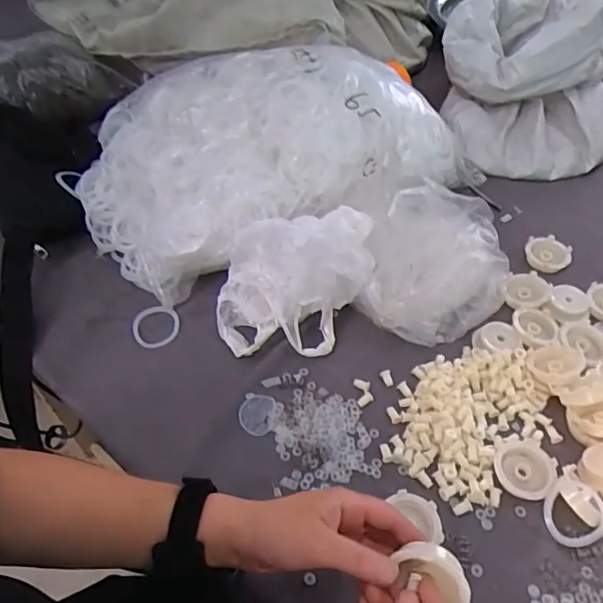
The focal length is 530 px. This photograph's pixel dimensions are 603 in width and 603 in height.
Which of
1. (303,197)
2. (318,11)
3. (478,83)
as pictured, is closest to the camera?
(303,197)

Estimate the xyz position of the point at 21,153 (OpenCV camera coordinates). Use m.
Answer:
(-0.373, -0.197, 0.700)

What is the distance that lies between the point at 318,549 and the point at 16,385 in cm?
41.3

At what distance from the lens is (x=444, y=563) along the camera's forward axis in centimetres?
33.4

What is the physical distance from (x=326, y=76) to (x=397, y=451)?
444 mm

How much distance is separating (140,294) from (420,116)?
41.6cm

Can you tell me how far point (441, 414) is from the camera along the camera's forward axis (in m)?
0.516

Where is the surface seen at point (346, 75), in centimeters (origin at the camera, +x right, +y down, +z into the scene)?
(5.5, -27.7, 64.6)

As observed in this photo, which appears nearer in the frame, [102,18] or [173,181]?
[173,181]

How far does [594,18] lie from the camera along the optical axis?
712 mm

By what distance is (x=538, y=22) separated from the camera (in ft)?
2.855

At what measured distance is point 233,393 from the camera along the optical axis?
0.544 meters

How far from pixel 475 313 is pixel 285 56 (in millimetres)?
382

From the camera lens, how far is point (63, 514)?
364mm

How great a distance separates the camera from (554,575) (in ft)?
1.431

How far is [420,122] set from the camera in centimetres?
67.0

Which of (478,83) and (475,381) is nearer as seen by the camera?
(475,381)

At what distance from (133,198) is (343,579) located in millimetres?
476

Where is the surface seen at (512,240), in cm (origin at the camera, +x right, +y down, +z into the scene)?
(29.3, -8.4, 72.9)

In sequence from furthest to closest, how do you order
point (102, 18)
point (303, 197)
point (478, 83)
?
point (102, 18) > point (478, 83) > point (303, 197)

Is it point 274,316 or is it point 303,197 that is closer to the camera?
point 274,316

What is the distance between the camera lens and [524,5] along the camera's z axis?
2.946ft

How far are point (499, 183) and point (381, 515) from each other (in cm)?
57.8
